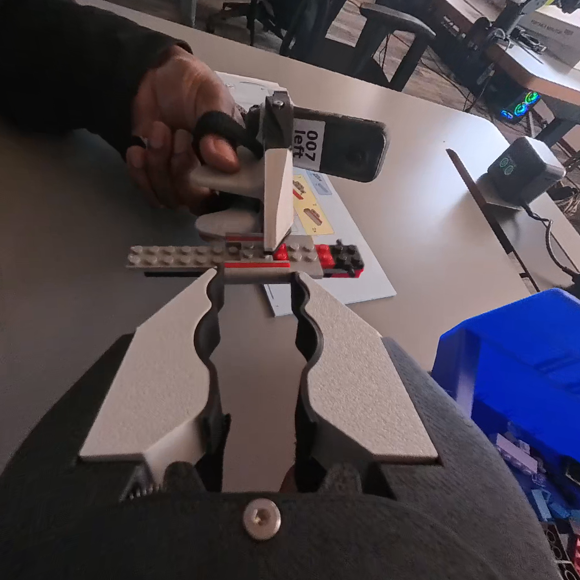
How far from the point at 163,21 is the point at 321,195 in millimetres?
369

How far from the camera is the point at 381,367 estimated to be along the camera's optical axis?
0.285 ft

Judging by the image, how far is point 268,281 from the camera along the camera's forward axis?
15.5 centimetres

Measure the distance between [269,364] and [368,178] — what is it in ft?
0.576

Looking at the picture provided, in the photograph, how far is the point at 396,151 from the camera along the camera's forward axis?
1.533 ft

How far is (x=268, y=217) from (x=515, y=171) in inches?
18.47

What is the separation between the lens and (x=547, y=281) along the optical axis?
1.349 feet

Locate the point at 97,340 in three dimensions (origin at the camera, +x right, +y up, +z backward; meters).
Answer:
(-0.123, -0.032, -0.187)

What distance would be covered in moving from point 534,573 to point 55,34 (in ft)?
1.134

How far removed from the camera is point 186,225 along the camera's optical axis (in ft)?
0.857

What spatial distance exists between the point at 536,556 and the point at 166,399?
73 mm

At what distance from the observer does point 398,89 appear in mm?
2006

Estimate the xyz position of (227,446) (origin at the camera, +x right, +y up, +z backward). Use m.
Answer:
(-0.039, -0.093, -0.181)

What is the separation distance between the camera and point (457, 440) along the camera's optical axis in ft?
0.230

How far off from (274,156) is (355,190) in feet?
0.720

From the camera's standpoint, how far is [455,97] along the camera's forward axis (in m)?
3.455

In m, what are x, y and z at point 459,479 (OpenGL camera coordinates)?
(0.032, -0.036, -0.063)

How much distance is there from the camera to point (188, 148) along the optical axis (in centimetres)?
21.1
